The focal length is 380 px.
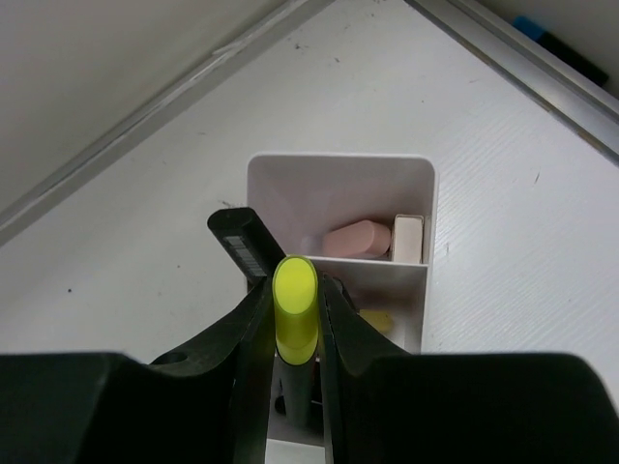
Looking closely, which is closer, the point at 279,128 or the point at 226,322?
the point at 226,322

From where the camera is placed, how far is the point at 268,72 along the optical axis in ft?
1.25

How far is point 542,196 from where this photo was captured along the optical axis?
0.979ft

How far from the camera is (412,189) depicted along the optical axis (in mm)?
204

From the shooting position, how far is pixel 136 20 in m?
0.33

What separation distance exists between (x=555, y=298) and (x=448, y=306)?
7.6 cm

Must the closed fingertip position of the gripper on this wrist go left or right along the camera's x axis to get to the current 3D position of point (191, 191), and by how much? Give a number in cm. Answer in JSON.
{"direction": "left", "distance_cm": 10.5}

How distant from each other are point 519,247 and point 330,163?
0.602 feet

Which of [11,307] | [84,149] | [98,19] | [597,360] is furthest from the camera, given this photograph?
[84,149]

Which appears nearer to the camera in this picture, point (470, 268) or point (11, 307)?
point (470, 268)

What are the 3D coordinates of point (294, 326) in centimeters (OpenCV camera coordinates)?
(-0.5, 3.0, 12.4)

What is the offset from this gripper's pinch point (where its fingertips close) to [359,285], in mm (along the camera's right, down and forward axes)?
(35, 12, 88)

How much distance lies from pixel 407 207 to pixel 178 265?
0.21 meters

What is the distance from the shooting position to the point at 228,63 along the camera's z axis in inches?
15.58

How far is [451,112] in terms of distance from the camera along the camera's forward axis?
13.16 inches

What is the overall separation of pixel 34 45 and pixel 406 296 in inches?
13.34

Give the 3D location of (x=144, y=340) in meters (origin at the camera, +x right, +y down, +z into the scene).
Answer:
(-0.139, 0.089, 0.317)

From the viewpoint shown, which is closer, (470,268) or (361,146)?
(470,268)

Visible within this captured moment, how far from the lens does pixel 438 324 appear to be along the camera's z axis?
0.929ft

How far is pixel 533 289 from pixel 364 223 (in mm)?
140

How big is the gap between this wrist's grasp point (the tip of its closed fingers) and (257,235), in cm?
3.2

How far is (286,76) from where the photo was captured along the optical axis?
0.38 m

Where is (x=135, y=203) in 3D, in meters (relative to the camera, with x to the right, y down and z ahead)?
(-0.166, -0.030, 0.360)

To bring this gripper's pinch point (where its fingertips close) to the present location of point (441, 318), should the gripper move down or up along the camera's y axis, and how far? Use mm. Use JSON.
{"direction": "down", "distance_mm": 43}

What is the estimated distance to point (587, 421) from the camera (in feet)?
0.10

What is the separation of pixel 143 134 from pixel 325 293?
339 millimetres

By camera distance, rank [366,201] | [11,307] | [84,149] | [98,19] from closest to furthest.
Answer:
1. [366,201]
2. [98,19]
3. [11,307]
4. [84,149]
